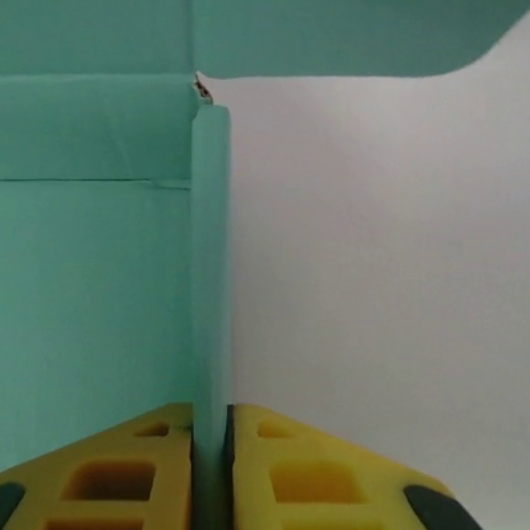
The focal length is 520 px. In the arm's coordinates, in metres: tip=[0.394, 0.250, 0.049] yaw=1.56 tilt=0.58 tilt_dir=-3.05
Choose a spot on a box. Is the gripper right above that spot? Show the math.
Box: at (65, 290)
Going straight down, the gripper lands at: (225, 405)
Gap right in the image ≈ -0.038 m
Gap up in the image ≈ 0.028 m
Image right, in the arm's axes = (cos(yaw), sin(yaw)) = (cos(1.56), sin(1.56)) = (0.011, 1.000)
Image up, in the arm's axes = (-sin(yaw), cos(yaw)) = (-1.000, 0.011)
Move = gap right × image right + gap up × image up = -0.038 × (0.011, 1.000) + 0.028 × (-1.000, 0.011) = (-0.028, -0.038) m
New position = tip + move = (0.394, 0.250) + (-0.028, -0.038) = (0.366, 0.212) m
Distance to move = √((-0.028)² + (-0.038)²) = 0.047 m
Lined up (within 0.02 m)? 0.047 ≥ 0.02, so no
